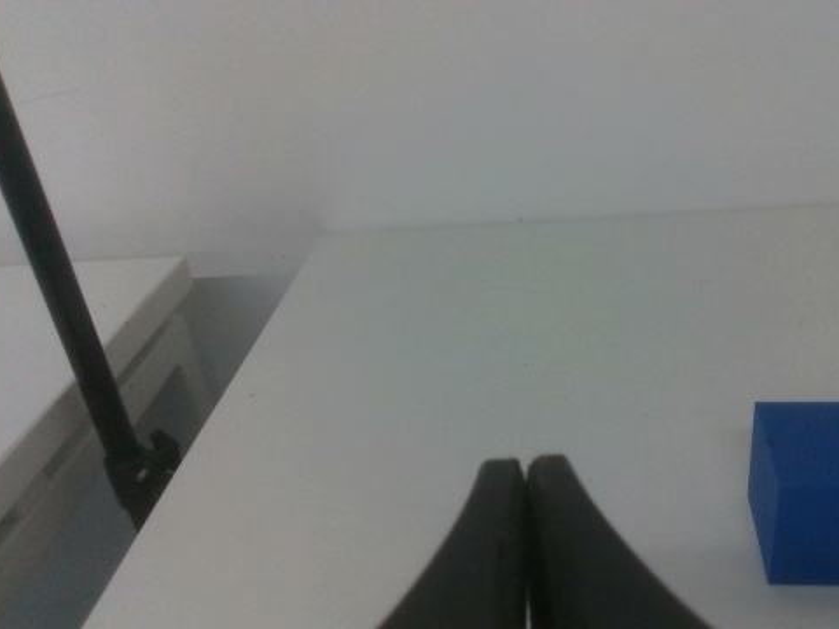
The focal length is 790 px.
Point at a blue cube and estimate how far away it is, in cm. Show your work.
Pixel: (836, 490)
Endpoints: (837, 402), (837, 586)
Size in the image = 586 - 402 = 184 px
Actual size ≈ 6.9 cm
Depth = focal length · actual size / size in the image = 790 · 6.9 / 184 = 29.6 cm
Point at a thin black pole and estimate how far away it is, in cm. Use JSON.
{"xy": [55, 282], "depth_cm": 41.0}
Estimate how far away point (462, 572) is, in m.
0.084
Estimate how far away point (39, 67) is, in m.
0.584
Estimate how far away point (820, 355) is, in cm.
43.3
